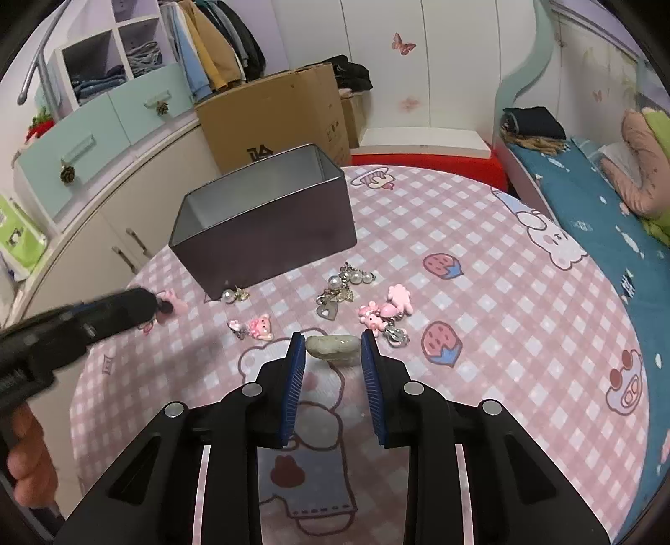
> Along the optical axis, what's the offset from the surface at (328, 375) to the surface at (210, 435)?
-9 centimetres
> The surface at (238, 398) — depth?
7 centimetres
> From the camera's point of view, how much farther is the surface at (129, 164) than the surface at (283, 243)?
42 centimetres
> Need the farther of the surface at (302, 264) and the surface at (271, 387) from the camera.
the surface at (302, 264)
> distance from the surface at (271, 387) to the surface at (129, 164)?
95 centimetres
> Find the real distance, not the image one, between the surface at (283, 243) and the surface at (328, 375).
10 centimetres
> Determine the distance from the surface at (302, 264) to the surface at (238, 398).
16 centimetres
